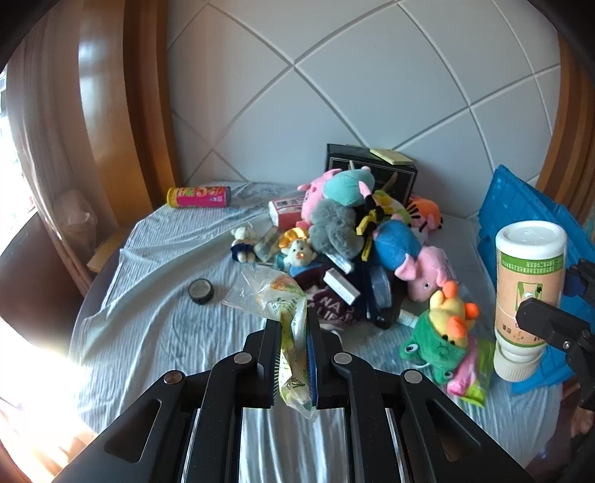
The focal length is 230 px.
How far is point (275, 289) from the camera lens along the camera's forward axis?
4.16 inches

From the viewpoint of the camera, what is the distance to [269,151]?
30.00 inches

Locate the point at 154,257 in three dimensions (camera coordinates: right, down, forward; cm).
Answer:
(-37.3, 1.0, 53.4)

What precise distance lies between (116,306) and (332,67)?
2.864 feet

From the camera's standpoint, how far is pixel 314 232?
0.474 meters

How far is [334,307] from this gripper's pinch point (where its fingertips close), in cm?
29.4

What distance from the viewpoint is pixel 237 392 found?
0.066 metres

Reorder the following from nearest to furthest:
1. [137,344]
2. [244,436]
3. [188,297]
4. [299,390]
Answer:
[299,390], [244,436], [137,344], [188,297]

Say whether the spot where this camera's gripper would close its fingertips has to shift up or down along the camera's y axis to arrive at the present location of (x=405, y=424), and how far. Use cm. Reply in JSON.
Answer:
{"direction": "down", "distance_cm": 1.9}

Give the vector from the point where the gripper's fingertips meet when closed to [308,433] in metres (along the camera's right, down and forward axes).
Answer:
(0.024, 0.248, 0.148)

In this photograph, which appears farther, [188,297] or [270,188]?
[270,188]

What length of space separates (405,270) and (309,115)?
1.850ft

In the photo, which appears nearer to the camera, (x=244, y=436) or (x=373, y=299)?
(x=244, y=436)

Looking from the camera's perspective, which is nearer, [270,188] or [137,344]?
[137,344]

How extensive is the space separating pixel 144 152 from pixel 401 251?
907 millimetres

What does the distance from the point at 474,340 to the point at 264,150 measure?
0.842 meters

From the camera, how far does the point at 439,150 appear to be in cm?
62.7

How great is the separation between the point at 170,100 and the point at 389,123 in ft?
2.621

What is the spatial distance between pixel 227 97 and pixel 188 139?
0.239 meters

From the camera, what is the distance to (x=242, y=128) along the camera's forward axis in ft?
2.326

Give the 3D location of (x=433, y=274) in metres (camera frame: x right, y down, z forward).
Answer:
(0.288, 0.042, 0.408)

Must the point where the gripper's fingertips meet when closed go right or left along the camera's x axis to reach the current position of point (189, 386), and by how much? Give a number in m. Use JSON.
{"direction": "left", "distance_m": 0.038}

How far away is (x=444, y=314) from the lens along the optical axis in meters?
0.342

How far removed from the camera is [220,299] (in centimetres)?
46.1

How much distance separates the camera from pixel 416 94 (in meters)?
0.520

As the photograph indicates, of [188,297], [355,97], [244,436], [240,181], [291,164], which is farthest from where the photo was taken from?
[240,181]

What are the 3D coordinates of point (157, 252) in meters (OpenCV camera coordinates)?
(-0.371, -0.003, 0.547)
